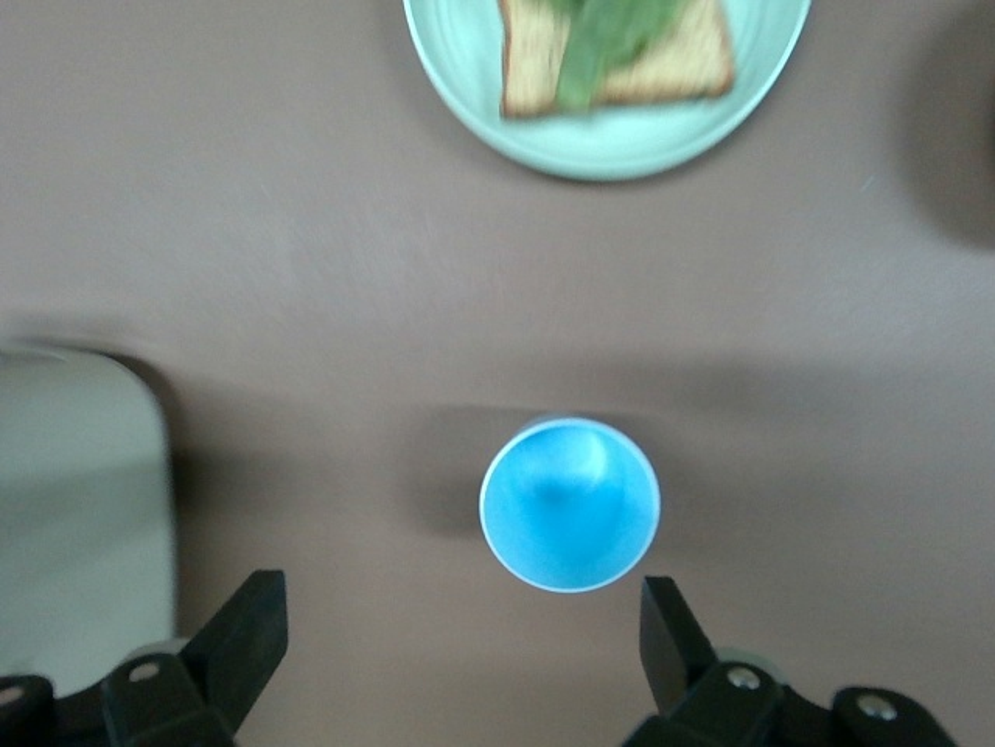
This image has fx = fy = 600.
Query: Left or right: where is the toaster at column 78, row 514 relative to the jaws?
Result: Left
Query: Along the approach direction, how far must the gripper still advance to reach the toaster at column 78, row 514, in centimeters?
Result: 10.3 cm
